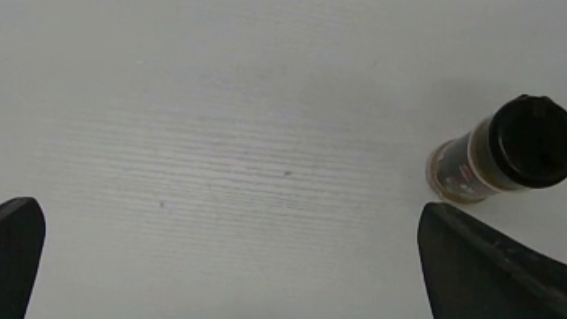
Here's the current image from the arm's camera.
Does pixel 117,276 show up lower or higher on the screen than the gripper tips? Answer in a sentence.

In the camera image, pixel 117,276 appears lower than the gripper tips.

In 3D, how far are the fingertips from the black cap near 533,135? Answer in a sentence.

Distance is 17.8 cm.

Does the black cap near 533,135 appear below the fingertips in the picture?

No.

